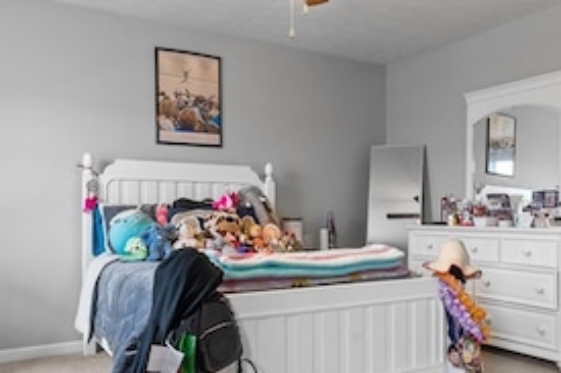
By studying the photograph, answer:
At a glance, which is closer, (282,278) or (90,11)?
(282,278)

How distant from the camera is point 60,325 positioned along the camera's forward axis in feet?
14.3

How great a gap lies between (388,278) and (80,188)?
2.64 m

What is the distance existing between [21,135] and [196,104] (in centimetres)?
139

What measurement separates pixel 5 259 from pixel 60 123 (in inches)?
42.8

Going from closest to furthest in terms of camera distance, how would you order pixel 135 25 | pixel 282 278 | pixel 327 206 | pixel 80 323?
1. pixel 282 278
2. pixel 80 323
3. pixel 135 25
4. pixel 327 206

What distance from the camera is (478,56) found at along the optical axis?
16.3ft

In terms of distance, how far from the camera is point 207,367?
7.44ft

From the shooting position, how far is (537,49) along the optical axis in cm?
439

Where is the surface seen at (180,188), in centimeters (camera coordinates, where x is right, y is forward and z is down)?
(-81, 475, 3)

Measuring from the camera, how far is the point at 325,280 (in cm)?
281

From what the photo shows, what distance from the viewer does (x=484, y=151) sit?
4.83 m

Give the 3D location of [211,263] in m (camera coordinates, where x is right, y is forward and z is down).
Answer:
(-0.29, 2.48, 0.35)

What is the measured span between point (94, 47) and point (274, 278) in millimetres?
2796

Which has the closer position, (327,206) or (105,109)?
(105,109)

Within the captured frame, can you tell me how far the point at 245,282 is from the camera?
2674mm

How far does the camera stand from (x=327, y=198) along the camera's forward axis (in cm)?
565

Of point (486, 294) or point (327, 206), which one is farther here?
point (327, 206)

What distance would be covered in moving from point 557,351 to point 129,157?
3.51 meters

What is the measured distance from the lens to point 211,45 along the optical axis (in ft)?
16.7

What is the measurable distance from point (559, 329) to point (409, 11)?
2626 mm

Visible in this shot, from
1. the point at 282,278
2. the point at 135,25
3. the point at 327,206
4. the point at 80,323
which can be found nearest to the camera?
the point at 282,278

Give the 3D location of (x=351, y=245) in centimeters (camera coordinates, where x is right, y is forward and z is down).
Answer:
(76, 579, 63)
